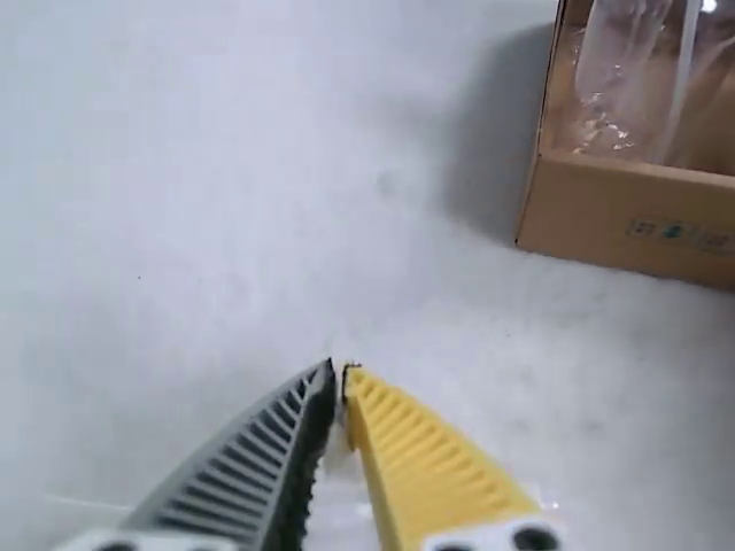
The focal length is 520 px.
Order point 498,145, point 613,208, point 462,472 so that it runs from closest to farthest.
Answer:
point 462,472, point 613,208, point 498,145

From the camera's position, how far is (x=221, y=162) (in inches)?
9.70

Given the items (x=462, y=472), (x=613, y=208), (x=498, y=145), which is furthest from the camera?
(x=498, y=145)

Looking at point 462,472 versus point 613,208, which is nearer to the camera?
point 462,472

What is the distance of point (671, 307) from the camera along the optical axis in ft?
0.60

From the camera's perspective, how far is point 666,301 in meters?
0.18

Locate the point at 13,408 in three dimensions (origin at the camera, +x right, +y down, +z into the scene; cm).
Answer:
(-13.5, 4.9, 19.6)

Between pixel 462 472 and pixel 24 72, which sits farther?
pixel 24 72

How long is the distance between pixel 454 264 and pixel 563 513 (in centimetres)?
9.3

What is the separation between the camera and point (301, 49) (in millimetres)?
280

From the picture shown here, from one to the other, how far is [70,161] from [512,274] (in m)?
0.22

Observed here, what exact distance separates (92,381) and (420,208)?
146 millimetres

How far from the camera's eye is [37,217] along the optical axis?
244 millimetres

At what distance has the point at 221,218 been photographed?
9.03 inches

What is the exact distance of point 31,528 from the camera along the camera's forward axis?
174mm

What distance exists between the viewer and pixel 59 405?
7.67 inches

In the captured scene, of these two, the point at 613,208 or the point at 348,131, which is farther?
the point at 348,131

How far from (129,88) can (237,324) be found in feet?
0.54

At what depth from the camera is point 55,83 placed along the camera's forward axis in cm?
29.3

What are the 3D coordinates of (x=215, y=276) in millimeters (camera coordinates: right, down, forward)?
(-64, -1, 215)

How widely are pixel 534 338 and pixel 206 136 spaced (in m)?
0.18

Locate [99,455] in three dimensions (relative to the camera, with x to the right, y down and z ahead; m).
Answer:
(-0.095, 0.062, 0.183)

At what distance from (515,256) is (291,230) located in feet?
0.30
